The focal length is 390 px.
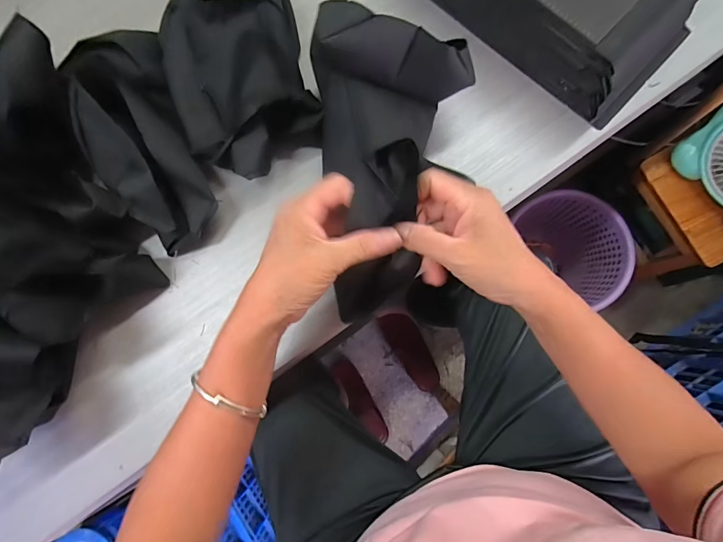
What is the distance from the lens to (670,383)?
306 millimetres

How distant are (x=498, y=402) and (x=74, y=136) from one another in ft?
1.781

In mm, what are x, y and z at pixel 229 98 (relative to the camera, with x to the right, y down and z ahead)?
(-130, -169, 383)

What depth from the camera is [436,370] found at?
1.052 m

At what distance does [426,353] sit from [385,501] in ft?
1.947

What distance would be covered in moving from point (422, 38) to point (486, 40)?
0.149 m

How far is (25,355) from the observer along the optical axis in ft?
1.033

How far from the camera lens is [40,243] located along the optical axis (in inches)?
13.79

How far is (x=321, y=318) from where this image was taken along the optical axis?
42.3 cm

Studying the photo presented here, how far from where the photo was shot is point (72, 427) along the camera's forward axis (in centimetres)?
39.3

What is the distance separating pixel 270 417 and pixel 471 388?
10.34 inches

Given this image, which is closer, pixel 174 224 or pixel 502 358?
pixel 174 224

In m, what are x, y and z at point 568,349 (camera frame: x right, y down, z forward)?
(0.163, 0.062, 0.304)

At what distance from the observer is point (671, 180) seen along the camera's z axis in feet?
2.292

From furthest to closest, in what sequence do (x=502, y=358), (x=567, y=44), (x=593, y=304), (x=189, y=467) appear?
(x=593, y=304)
(x=502, y=358)
(x=567, y=44)
(x=189, y=467)

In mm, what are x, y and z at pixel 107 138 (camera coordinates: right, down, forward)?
(-240, -125, 368)

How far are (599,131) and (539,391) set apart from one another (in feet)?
0.967

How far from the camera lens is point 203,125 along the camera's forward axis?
383 mm

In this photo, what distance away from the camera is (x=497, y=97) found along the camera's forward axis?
43.0cm

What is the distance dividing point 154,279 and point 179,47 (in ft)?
0.754

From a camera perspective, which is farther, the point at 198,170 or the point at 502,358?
the point at 502,358

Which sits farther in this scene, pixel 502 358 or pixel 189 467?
pixel 502 358

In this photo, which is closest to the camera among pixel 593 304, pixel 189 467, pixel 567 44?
pixel 189 467
